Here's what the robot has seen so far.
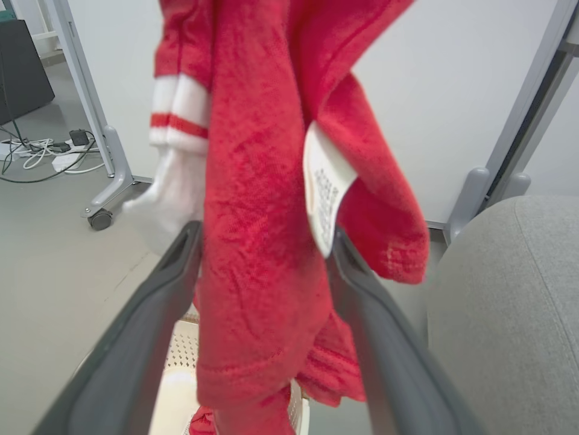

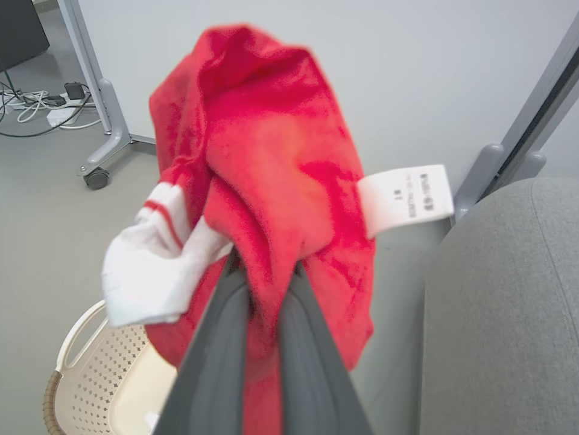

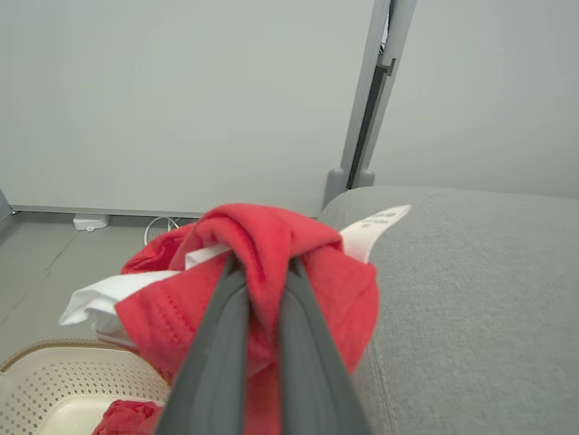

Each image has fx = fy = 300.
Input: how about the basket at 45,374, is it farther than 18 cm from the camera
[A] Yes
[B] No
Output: [A] Yes
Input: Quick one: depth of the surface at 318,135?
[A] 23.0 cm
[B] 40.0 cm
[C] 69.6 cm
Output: [C] 69.6 cm
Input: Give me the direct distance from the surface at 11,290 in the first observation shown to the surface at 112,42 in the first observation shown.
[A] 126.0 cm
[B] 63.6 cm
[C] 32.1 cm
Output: [B] 63.6 cm
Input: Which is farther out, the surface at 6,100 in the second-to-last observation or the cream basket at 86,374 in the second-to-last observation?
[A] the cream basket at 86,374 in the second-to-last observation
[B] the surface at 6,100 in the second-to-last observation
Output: [B] the surface at 6,100 in the second-to-last observation
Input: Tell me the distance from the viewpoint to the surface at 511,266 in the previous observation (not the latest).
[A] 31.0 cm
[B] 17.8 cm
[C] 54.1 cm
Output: [A] 31.0 cm
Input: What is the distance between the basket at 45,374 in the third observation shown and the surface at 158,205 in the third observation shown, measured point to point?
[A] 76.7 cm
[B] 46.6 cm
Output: [B] 46.6 cm
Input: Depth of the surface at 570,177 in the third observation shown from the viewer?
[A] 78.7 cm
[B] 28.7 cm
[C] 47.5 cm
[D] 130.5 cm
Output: [A] 78.7 cm
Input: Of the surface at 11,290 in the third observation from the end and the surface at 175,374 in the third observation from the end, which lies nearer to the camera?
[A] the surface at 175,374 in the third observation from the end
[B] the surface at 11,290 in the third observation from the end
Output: [A] the surface at 175,374 in the third observation from the end
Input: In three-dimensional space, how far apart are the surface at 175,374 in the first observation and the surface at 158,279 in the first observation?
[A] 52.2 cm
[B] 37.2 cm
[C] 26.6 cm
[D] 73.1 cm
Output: [A] 52.2 cm
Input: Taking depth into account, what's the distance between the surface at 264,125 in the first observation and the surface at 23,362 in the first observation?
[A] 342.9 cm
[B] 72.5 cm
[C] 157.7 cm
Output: [B] 72.5 cm
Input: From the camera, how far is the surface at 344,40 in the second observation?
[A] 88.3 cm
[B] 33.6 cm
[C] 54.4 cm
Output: [C] 54.4 cm
